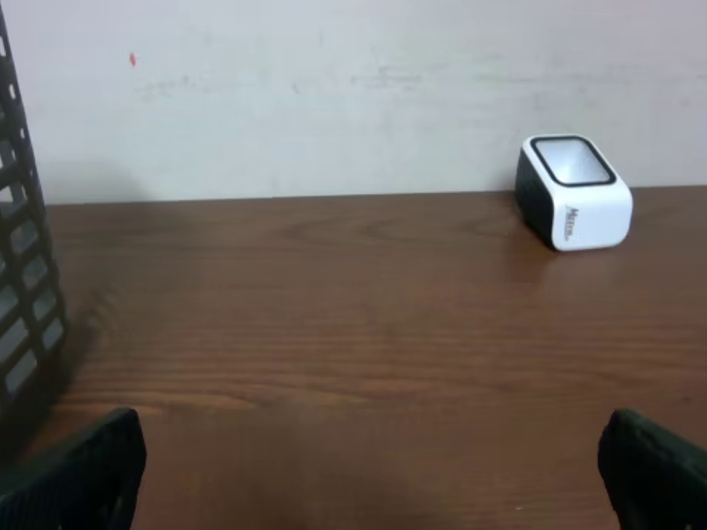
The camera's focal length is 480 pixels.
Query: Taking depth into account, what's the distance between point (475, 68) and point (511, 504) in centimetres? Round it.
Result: Roughly 46 cm.
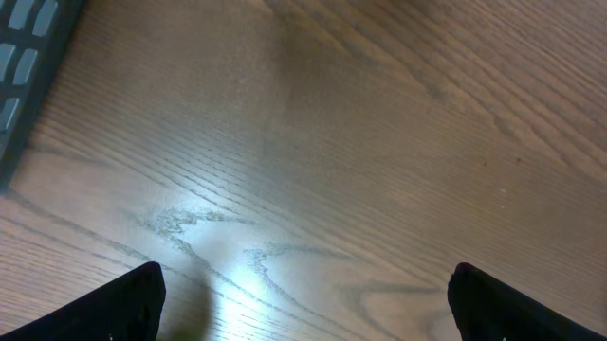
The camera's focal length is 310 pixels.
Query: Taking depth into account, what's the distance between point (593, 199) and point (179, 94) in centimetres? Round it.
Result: Roughly 46 cm.
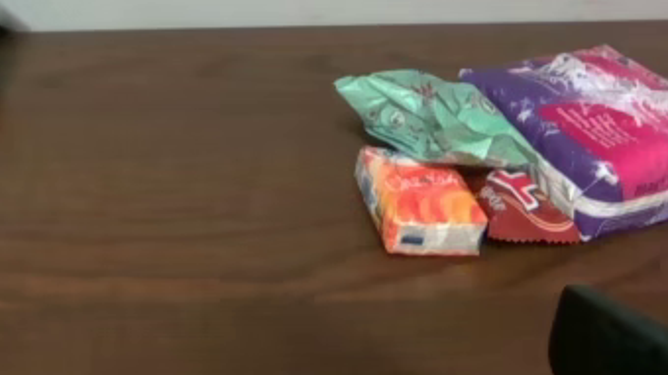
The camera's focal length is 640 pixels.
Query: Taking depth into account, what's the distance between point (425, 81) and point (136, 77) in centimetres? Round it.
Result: Roughly 24 cm.
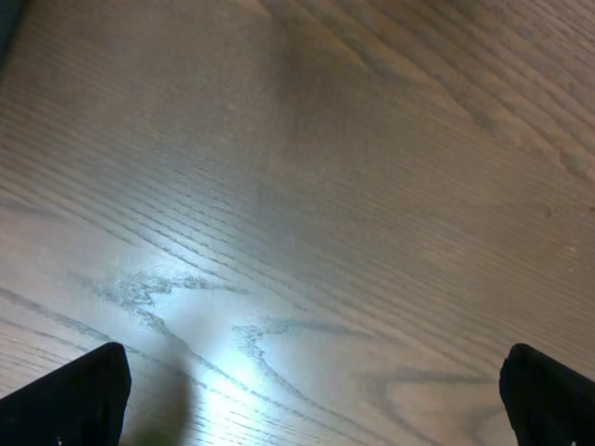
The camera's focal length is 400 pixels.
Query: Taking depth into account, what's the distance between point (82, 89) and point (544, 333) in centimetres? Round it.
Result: Roughly 40 cm.
